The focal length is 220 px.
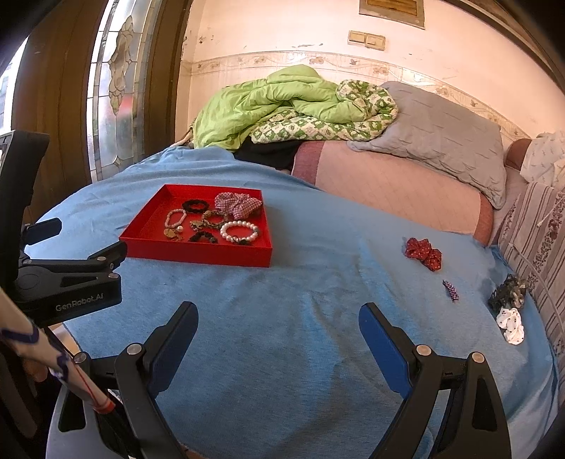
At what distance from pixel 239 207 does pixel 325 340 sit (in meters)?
0.305

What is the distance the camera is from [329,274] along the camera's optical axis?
1.082 ft

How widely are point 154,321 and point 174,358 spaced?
0.559 ft

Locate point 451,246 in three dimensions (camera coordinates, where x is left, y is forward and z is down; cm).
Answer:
(-49.7, 48.0, 0.8)

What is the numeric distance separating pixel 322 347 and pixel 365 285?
15.3 cm

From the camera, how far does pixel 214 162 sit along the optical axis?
67.1cm

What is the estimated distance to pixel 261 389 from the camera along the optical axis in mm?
167

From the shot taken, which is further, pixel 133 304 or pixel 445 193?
pixel 445 193

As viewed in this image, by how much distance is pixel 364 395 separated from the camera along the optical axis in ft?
0.510

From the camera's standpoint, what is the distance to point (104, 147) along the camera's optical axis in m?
0.746

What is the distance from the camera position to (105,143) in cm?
74.2

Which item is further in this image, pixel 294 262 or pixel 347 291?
pixel 294 262

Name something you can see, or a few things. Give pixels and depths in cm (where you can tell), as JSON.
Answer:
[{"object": "blue cloth", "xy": [282, 346], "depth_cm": 21.1}, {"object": "dark scrunchie", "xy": [507, 292]}, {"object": "small purple clip", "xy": [450, 290], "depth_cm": 31.4}, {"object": "red spotted scrunchie", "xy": [423, 252], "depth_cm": 37.3}, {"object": "red tray", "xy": [198, 252], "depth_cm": 29.5}]

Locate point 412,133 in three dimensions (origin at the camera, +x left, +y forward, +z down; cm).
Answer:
(-45.5, 56.3, -37.2)

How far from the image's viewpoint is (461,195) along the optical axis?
55.1 cm

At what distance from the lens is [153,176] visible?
1.846ft

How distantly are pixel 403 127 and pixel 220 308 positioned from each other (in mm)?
752

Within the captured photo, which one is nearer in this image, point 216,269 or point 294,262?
point 216,269
